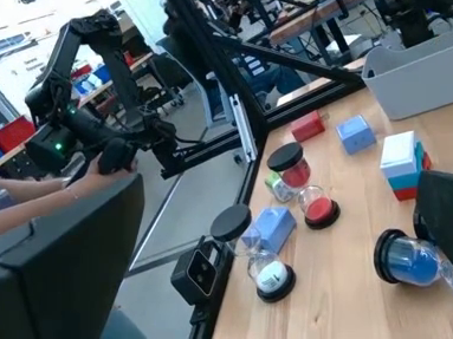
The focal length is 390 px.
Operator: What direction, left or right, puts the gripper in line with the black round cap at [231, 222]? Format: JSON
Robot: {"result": "left"}
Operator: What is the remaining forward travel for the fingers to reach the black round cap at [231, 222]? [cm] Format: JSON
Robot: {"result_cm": 22.8}
